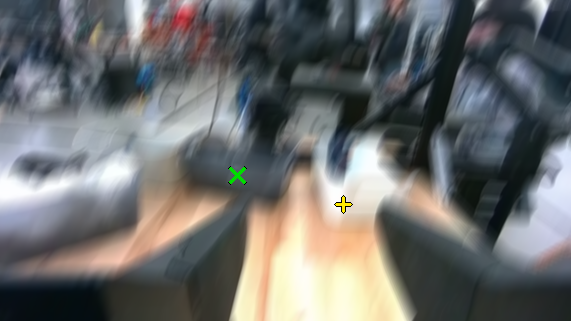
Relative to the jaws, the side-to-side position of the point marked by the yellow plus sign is 7.5 centimeters to the right.
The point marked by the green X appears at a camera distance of 48.5 centimeters.
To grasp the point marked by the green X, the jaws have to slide left.
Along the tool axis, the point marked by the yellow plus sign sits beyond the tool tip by 30.3 centimeters.
